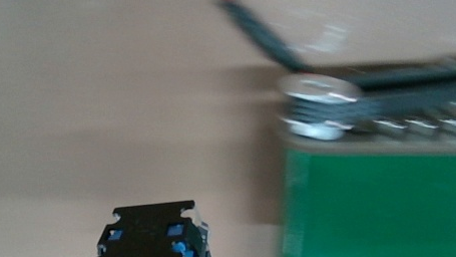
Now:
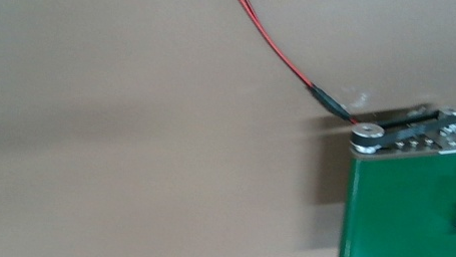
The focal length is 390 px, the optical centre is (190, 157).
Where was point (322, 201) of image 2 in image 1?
[259, 219]
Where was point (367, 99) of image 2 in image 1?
[343, 39]
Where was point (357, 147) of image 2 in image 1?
[293, 124]
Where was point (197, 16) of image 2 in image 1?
out of view
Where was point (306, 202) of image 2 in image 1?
[232, 218]
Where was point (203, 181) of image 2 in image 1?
[51, 167]
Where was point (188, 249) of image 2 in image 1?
out of view
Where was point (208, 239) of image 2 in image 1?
out of view
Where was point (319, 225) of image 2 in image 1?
out of view
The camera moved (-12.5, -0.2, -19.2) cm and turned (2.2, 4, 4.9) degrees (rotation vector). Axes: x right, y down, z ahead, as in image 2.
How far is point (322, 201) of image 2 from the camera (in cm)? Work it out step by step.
Match in image 1: (259, 219)
Lens distortion: small
Without the rotation = (259, 219) rotated by (-2.2, -4, -4.9) degrees = (237, 229)
Disparity in x = 237 - 322 = -85 px
Pixels from centre = 237 - 190 = 47 px
Depth = (focal length × move right - pixels from centre × move ahead) / disparity = (390 × (-12.5) - 47 × (-19.2)) / (-85) = (-4875 - (-902.4)) / (-85) = -3972.6 / (-85) = 46.7 cm
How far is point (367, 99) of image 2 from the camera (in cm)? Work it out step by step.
Match in image 1: (343, 39)
Lens distortion: small
Without the rotation = (343, 39) rotated by (-2.2, -4, -4.9) degrees = (301, 47)
Disparity in x = 301 - 367 = -66 px
Pixels from centre = 301 - 190 = 111 px
Depth = (focal length × move right - pixels from centre × move ahead) / disparity = (390 × (-12.5) - 111 × (-19.2)) / (-66) = (-4875 - (-2131.2)) / (-66) = -2743.8 / (-66) = 41.6 cm
